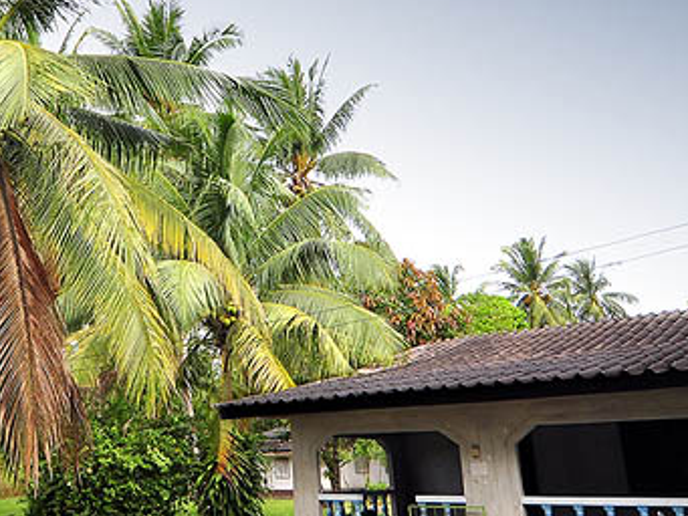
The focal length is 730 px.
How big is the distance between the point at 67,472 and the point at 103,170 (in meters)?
7.78

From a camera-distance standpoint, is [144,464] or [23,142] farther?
[144,464]

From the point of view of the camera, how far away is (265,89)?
818cm

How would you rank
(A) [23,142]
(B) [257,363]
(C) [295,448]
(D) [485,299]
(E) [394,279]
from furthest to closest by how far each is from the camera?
(D) [485,299] > (E) [394,279] > (B) [257,363] > (C) [295,448] > (A) [23,142]

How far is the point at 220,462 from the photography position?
1316cm

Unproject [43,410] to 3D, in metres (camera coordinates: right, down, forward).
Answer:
(-2.58, 1.32, 5.94)

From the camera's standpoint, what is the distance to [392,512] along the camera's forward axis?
11853 millimetres

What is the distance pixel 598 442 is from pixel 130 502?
26.3 ft

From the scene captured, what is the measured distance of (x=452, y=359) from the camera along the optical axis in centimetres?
1206

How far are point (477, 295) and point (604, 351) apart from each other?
19.5 metres

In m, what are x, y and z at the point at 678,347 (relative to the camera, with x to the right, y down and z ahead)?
(3.65, 0.99, 9.29)

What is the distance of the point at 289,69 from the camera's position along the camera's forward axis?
20831mm

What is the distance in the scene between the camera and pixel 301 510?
35.4ft

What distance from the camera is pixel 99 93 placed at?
25.9 ft

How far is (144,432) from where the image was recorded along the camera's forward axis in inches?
518

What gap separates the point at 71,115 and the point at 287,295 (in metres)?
7.13

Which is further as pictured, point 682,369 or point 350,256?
point 350,256

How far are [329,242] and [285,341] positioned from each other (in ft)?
7.03

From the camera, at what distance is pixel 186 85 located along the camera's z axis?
7.99 metres

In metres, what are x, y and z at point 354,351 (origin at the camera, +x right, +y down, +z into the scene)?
(0.09, 1.79, 14.42)

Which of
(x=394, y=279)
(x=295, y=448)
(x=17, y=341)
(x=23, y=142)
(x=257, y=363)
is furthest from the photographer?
(x=394, y=279)

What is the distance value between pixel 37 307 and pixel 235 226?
831 centimetres

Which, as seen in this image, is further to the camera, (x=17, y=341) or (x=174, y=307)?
(x=174, y=307)
